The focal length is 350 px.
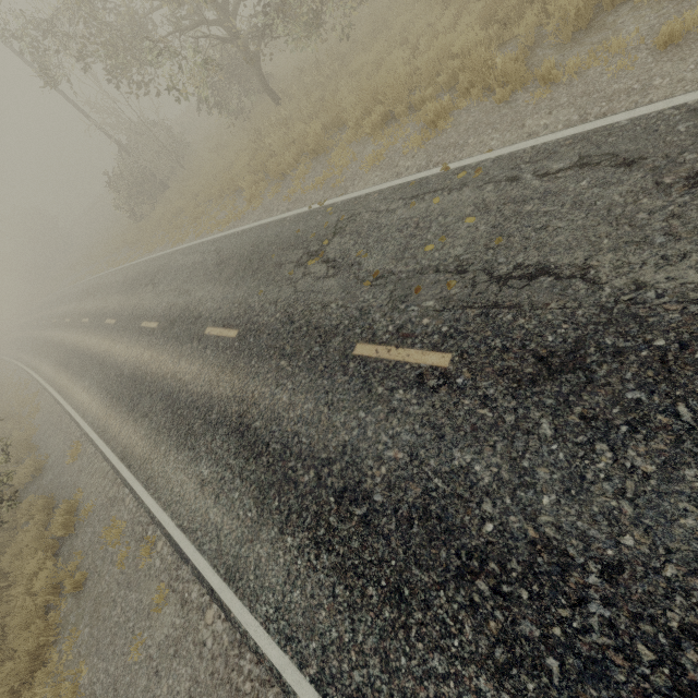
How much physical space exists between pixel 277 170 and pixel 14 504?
37.8 ft

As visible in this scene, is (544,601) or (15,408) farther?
(15,408)

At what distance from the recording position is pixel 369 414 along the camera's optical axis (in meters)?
4.39

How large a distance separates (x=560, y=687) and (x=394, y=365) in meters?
3.10

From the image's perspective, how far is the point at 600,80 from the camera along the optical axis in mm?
5082

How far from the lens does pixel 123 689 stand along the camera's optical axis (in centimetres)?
507

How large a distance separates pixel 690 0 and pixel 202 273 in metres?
11.3

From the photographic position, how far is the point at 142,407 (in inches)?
346

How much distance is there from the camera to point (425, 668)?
2.90 m

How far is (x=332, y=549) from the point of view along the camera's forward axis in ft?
12.8

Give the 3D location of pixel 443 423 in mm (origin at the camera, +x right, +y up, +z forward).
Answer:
(1012, -801, 3742)

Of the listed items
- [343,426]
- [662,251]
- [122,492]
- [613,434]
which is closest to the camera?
[613,434]

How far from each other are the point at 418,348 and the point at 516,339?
1.15 m

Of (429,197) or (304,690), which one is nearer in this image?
(304,690)

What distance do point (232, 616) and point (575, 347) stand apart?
5050 millimetres

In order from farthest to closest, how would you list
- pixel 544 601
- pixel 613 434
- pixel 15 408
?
pixel 15 408 > pixel 613 434 > pixel 544 601

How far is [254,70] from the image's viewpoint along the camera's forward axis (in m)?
13.8

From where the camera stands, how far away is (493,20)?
25.6 feet

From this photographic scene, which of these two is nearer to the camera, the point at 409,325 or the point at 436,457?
the point at 436,457

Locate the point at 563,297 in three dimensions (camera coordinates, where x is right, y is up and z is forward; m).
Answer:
(2.22, 0.54, 3.61)

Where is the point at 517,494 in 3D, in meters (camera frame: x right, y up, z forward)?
(1.47, -1.27, 3.04)

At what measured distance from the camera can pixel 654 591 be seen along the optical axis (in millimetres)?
2314

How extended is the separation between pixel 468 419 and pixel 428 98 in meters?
7.49
